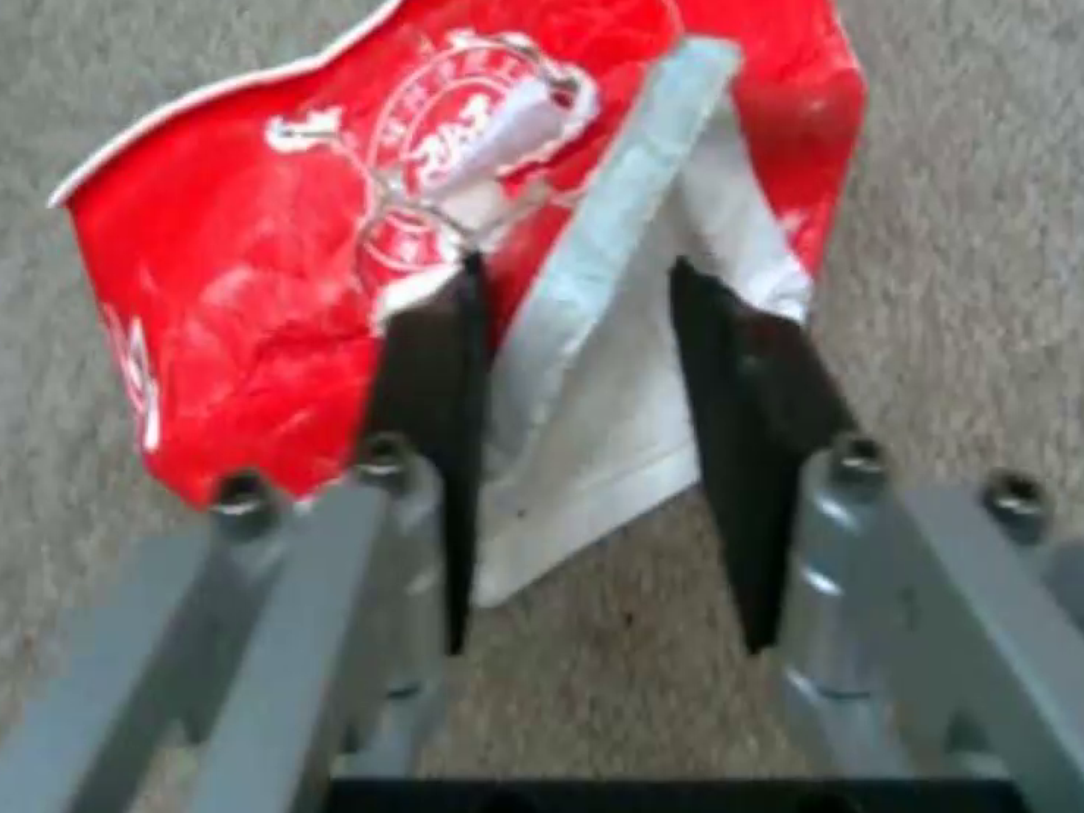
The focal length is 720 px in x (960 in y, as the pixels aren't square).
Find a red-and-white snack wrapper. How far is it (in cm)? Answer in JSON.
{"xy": [387, 162], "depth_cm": 13.5}
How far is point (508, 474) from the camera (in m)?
0.122
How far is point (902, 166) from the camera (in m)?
0.150
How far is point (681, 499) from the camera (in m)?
0.141
